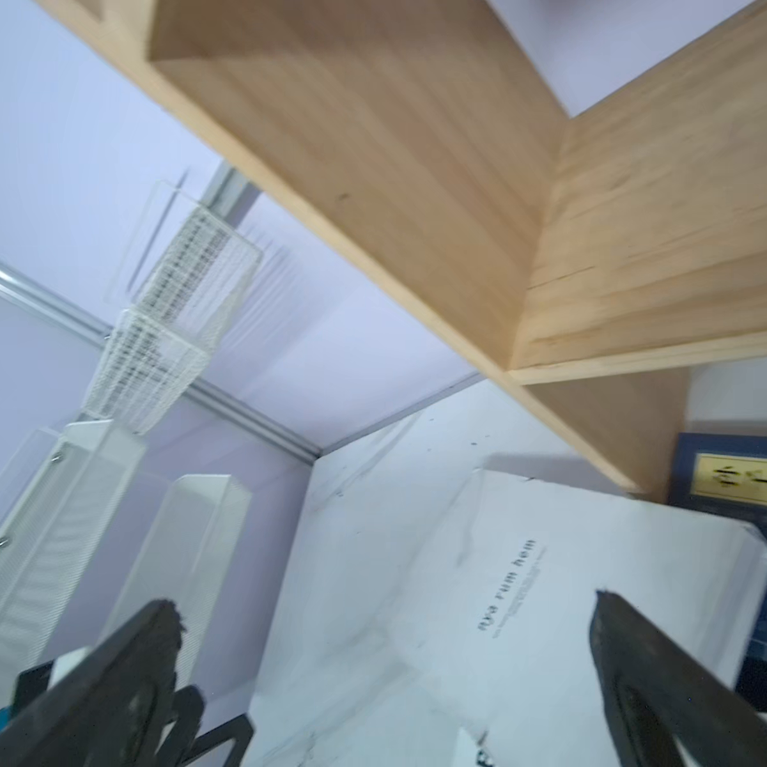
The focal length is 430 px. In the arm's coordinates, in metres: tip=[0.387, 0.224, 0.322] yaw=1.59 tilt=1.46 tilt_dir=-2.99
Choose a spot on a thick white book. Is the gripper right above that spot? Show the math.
Thick white book: at (489, 611)
Spot straight below the gripper: (608, 716)
Error right in the picture ≈ -0.122 m
Error up in the picture ≈ 0.112 m
Picture right, in the arm's axes = (cos(yaw), sin(yaw)) = (cos(1.59), sin(1.59)) = (-0.019, 1.000)
Picture up, in the arm's axes = (-sin(yaw), cos(yaw)) = (-1.000, -0.019)
Move = error right * picture right + error up * picture up = -0.122 * (-0.019, 1.000) + 0.112 * (-1.000, -0.019) = (-0.110, -0.124) m
New position = tip + move = (0.387, 0.224) + (-0.110, -0.124) = (0.277, 0.100) m
Length of the move = sqrt((-0.110)^2 + (-0.124)^2) = 0.166 m
Lined up (within 0.02 m)? 0.166 >= 0.02, so no
